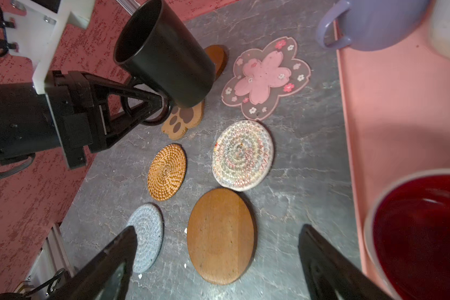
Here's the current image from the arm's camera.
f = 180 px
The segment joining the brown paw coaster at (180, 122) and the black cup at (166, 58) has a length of 21.9 cm.
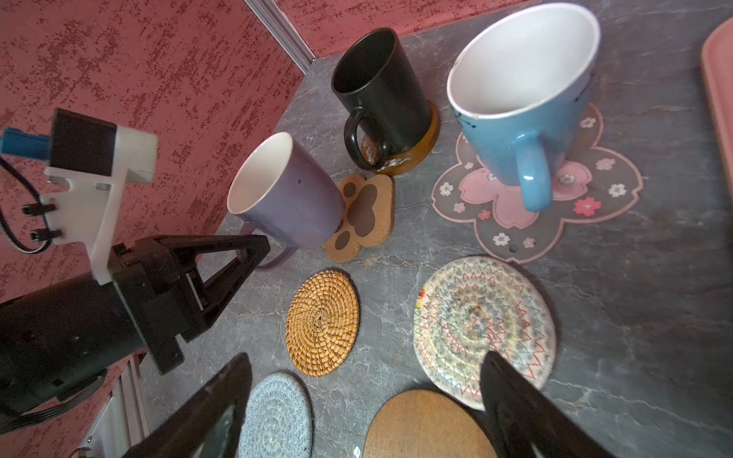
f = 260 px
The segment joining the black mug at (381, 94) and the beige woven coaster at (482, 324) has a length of 21.1 cm.
